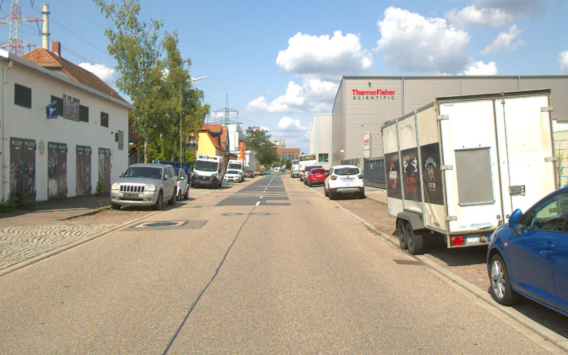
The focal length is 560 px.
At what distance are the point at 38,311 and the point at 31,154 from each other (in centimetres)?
1422

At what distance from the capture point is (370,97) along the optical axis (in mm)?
58540

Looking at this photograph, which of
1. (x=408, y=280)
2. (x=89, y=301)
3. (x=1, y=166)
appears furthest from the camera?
(x=1, y=166)

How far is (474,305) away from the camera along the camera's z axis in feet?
22.0

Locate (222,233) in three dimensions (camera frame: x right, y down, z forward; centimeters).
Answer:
(-151, 130, 1374)

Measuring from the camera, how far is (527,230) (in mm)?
6063

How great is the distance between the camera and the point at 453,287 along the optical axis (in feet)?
25.4

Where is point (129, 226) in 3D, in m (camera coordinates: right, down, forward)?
(-4.52, 1.36, 16.41)

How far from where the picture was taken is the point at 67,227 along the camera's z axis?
14.8 meters

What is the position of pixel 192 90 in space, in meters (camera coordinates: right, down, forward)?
(-8.58, -7.84, 52.66)

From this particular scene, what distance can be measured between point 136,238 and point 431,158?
23.9ft

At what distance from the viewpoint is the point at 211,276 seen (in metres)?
8.20

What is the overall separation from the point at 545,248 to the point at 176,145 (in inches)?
1808

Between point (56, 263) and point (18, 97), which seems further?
point (18, 97)

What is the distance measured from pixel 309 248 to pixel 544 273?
19.9ft

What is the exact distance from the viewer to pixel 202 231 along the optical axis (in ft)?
46.7

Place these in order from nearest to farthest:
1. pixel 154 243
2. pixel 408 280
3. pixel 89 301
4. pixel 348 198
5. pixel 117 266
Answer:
pixel 89 301 < pixel 408 280 < pixel 117 266 < pixel 154 243 < pixel 348 198

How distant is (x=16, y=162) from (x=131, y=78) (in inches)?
852

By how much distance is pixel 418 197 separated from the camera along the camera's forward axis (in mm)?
10919

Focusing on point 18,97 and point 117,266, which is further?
point 18,97

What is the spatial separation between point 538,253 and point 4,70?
653 inches

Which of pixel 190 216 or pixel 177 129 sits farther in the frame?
pixel 177 129

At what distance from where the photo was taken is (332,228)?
15151mm
